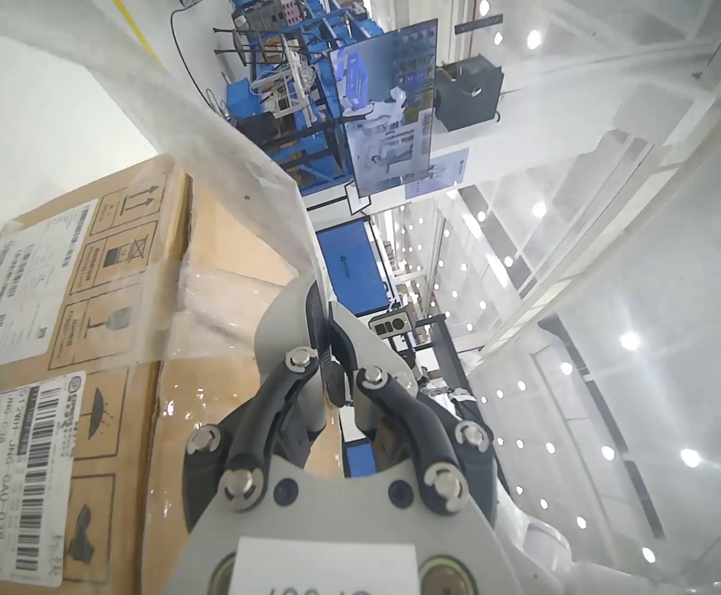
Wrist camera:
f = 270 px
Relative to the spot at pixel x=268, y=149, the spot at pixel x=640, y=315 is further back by 3 ft.
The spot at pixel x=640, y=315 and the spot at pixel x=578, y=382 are 4 ft apart.
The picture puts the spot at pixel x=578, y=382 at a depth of 13 ft.
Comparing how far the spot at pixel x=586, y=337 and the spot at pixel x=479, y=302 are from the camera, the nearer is the spot at pixel x=586, y=337.
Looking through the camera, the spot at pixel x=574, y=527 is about 13 ft away.
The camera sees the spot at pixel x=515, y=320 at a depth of 16 ft.
